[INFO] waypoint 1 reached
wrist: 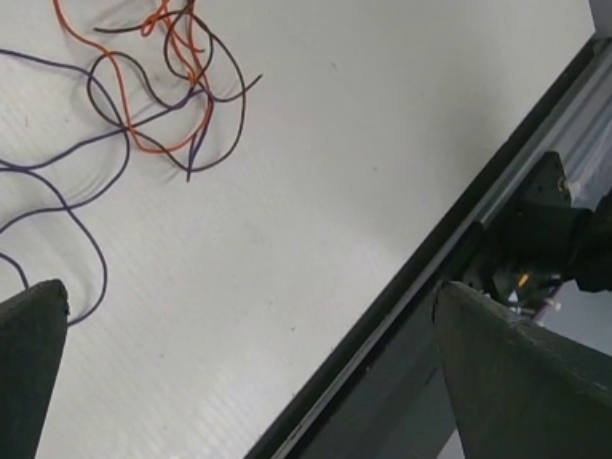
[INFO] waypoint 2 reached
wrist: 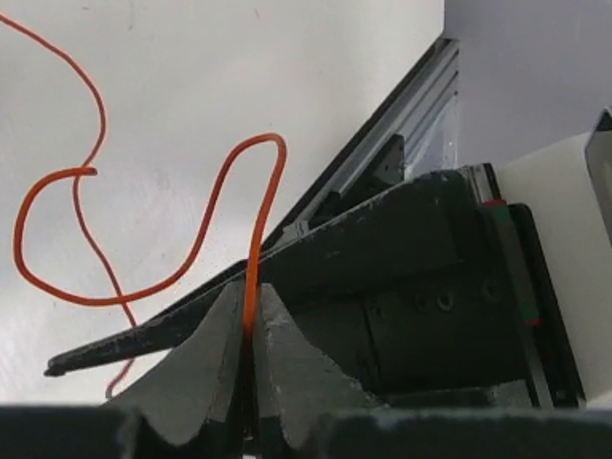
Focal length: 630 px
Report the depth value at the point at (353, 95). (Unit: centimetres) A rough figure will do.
57

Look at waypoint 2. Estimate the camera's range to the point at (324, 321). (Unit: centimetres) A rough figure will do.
17

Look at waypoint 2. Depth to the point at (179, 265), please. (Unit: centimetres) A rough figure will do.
40

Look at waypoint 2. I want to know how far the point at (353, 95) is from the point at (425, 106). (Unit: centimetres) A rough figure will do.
21

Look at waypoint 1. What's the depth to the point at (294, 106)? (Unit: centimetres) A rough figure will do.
41

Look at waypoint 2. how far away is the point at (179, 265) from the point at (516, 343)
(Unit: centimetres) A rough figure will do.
28

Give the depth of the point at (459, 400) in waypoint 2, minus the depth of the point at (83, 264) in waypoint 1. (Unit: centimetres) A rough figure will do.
-18

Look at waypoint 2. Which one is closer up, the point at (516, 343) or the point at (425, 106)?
point at (516, 343)

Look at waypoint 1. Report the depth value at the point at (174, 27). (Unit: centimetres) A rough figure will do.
35

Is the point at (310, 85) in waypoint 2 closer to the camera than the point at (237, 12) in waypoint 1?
no

